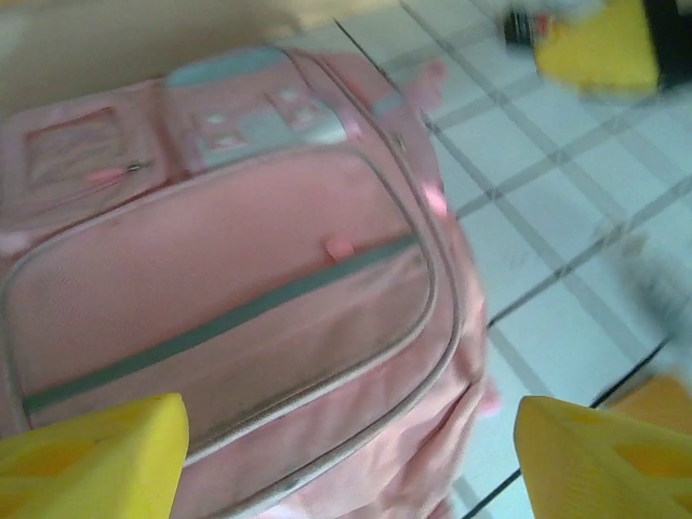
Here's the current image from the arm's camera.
**Depth comparison between the surface at <196, 74> and the surface at <447, 454>: which is farther?**
The farther one is the surface at <196, 74>.

**The surface at <150, 44> is less than 20 cm from camera, true?**
no

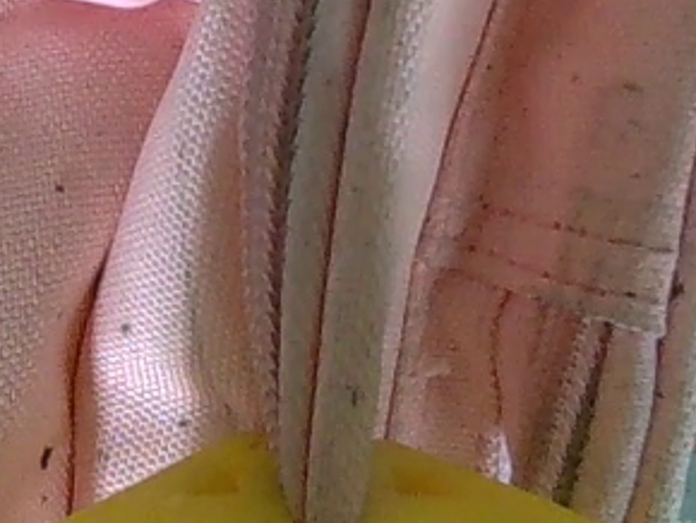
**Depth comparison between the surface at <342, 485> and the surface at <601, 145>: which is farther?**
The farther one is the surface at <601, 145>.

**The surface at <262, 449> is less than 5 cm from camera, true?**
no

